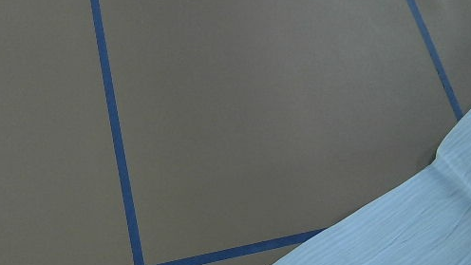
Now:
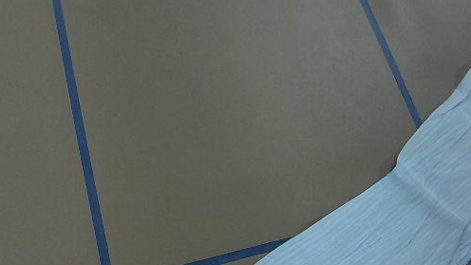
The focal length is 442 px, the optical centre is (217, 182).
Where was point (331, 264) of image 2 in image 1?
[366, 257]
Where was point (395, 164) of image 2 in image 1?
[434, 157]
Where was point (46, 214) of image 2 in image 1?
[77, 196]
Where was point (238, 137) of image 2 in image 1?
[273, 124]
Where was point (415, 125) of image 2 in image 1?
[456, 118]
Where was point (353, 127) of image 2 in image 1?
[391, 118]
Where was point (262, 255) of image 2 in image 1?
[294, 245]
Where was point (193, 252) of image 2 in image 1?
[224, 239]
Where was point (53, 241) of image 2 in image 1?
[84, 224]
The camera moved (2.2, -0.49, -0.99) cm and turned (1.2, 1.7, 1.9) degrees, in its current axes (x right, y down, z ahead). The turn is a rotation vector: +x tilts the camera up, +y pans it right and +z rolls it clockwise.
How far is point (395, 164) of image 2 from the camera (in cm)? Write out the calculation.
Same point in image 1: (434, 157)
Lens distortion: small
Without the rotation = (434, 157) rotated by (-1.2, -1.7, -1.9) degrees = (417, 160)
Shift in x = 417 - 395 = 22 px
Pixels from centre = 417 - 217 = 200 px
Depth = (focal length * move right - pixels from centre * move ahead) / shift = (442 * 2.2 - 200 * (-0.99)) / 22 = (972.4 - (-198)) / 22 = 1170.4 / 22 = 53.2 cm
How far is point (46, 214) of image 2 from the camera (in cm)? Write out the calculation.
Same point in image 1: (77, 196)
Lens distortion: small
Without the rotation = (77, 196) rotated by (-1.2, -1.7, -1.9) degrees = (63, 210)
Shift in x = 63 - 46 = 17 px
Pixels from centre = 63 - 217 = -154 px
Depth = (focal length * move right - pixels from centre * move ahead) / shift = (442 * 2.2 - (-154) * (-0.99)) / 17 = (972.4 - 152.46) / 17 = 819.94 / 17 = 48.2 cm
